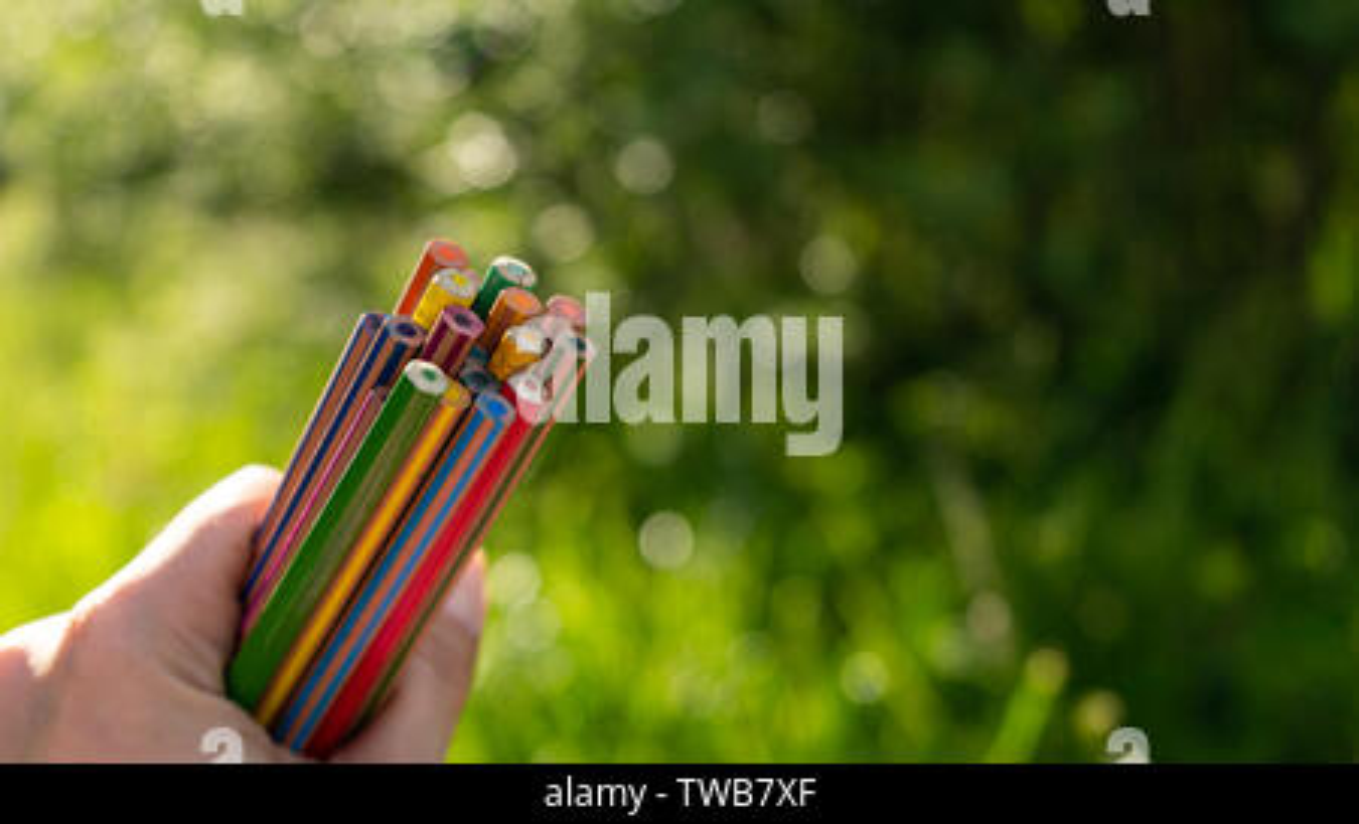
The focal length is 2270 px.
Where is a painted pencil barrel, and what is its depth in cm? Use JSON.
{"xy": [430, 578], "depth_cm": 40.8}
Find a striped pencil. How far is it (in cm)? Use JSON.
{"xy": [496, 502], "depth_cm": 40.5}
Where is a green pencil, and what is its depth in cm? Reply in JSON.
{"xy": [336, 529], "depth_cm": 39.8}
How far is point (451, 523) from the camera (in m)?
0.399
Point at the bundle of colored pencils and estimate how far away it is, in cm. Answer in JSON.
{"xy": [397, 490], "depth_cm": 39.3}
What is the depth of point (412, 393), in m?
0.379
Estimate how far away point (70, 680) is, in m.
0.401
